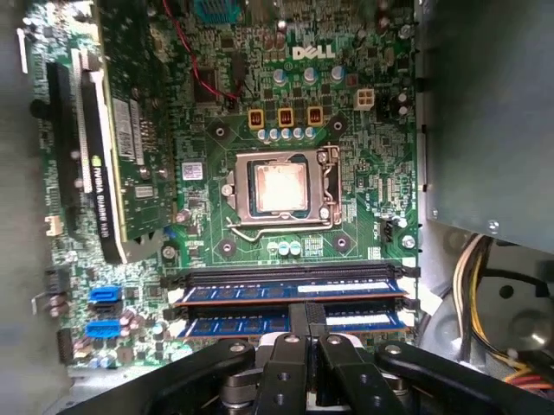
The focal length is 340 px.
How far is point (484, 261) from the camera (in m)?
0.216
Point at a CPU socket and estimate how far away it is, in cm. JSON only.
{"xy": [275, 189], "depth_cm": 21.7}
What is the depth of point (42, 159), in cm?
22.3
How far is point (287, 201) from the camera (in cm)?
21.8
